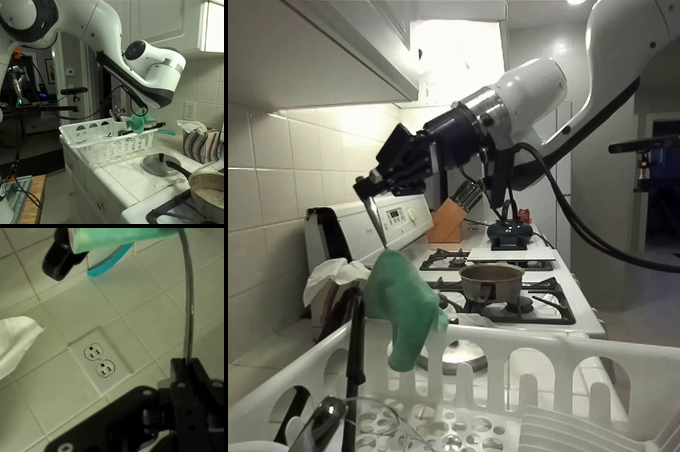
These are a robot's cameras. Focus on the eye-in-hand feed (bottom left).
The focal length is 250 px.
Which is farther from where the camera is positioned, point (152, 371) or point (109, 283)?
point (109, 283)

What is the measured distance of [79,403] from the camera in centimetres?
42.5

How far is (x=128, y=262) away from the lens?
0.539 meters

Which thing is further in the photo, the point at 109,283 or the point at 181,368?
the point at 109,283

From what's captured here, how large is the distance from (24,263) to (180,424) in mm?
391

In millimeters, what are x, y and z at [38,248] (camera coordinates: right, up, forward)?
(-112, 143, 403)

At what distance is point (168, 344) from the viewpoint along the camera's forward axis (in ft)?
1.534

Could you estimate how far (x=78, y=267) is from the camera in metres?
0.487

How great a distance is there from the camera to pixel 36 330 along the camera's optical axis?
27.5 cm

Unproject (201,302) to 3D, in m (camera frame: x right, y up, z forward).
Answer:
(0.189, 0.081, 0.504)

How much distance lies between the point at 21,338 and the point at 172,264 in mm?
385

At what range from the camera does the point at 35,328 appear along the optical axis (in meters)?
0.275

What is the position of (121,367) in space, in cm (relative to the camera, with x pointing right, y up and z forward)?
(1.7, -5.1, 44.9)

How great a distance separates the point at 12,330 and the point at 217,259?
0.473 m

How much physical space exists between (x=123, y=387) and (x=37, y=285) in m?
0.239

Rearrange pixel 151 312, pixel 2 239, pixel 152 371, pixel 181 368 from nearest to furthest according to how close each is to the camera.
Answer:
pixel 181 368 < pixel 2 239 < pixel 152 371 < pixel 151 312

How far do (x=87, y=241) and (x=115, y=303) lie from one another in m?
0.352

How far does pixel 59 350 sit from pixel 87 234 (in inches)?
13.22

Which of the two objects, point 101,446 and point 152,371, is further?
point 152,371

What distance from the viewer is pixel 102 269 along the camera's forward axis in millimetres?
501

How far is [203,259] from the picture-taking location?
545mm

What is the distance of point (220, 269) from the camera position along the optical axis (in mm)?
536

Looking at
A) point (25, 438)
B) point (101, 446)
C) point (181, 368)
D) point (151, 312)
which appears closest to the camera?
point (101, 446)
